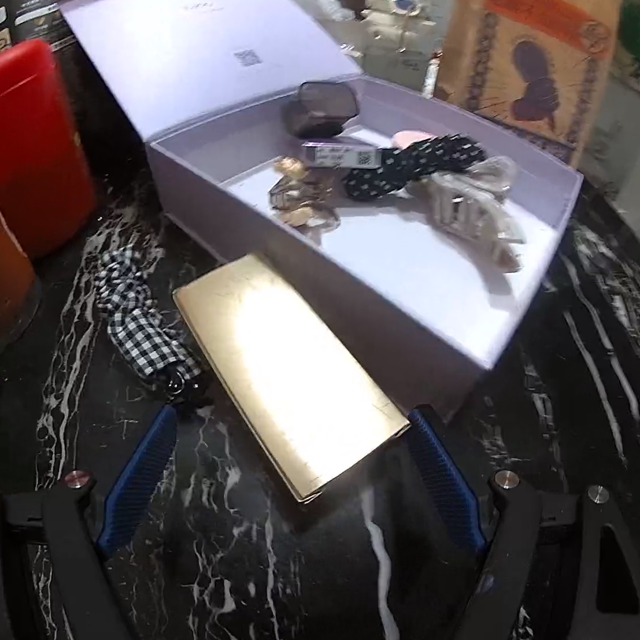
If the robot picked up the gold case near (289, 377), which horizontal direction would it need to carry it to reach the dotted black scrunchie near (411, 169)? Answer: right
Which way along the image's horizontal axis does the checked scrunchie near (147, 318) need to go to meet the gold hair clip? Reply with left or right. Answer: right
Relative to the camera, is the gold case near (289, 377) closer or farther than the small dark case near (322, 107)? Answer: closer
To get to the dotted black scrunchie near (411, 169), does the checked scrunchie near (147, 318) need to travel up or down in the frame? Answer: up
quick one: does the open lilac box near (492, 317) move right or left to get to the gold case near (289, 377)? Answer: left
